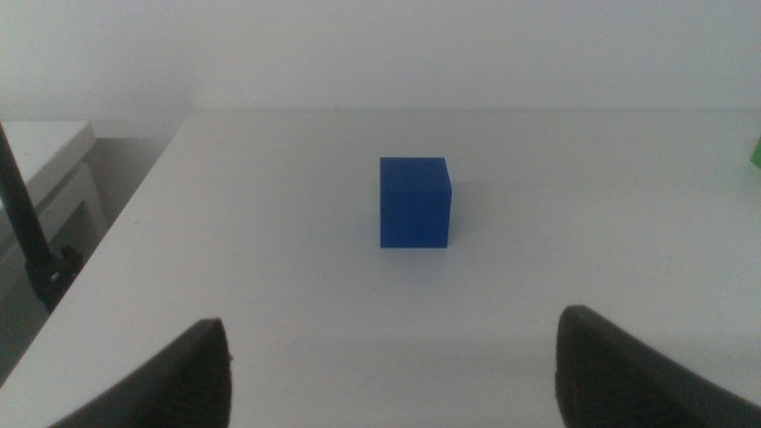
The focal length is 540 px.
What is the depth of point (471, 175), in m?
0.50
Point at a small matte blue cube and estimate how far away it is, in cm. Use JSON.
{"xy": [416, 186], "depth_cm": 37.1}
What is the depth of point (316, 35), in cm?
58.2
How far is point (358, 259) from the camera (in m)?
0.39
